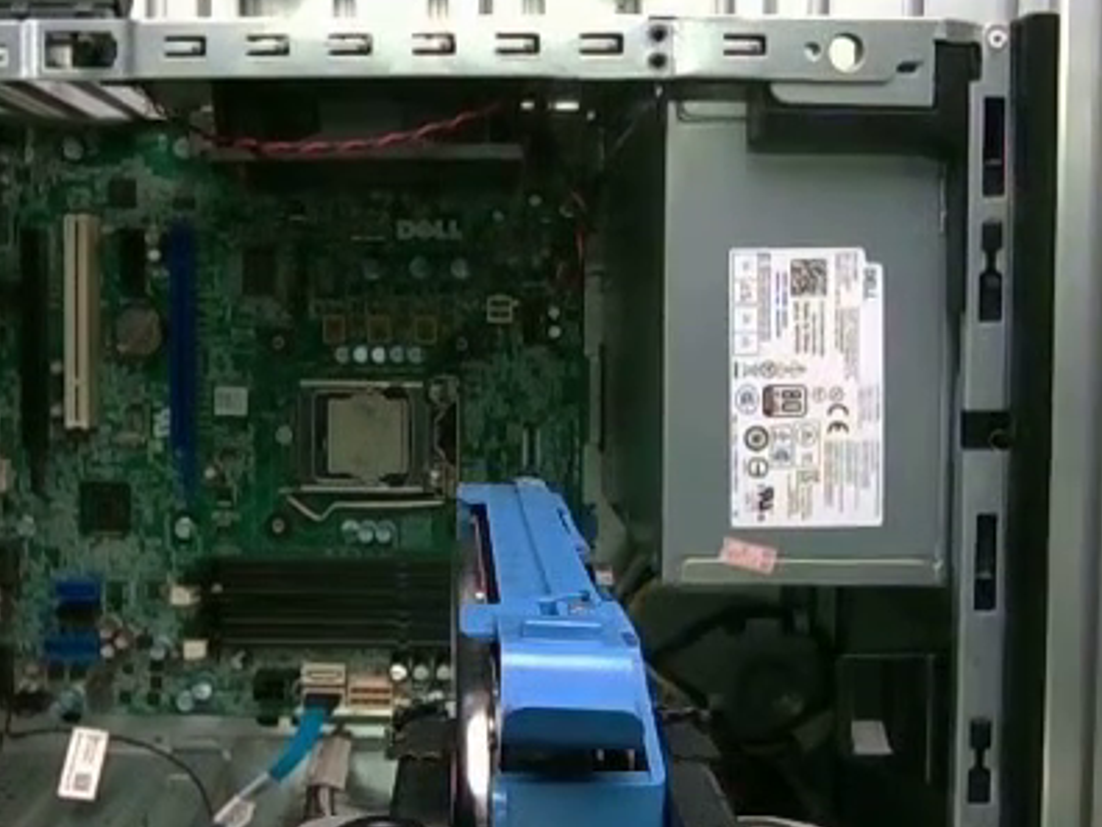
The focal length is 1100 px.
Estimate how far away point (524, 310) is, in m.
0.447
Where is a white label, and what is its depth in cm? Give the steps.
Pixel: (805, 304)
Edge pixels: (805, 249), (805, 527)
Size in the image = 527 - 249 = 278 px
Actual size ≈ 7.7 cm
Distance from the camera = focal length · actual size / size in the image = 1100 · 7.7 / 278 = 30.5 cm
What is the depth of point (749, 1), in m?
0.459
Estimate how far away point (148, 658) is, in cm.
45.3
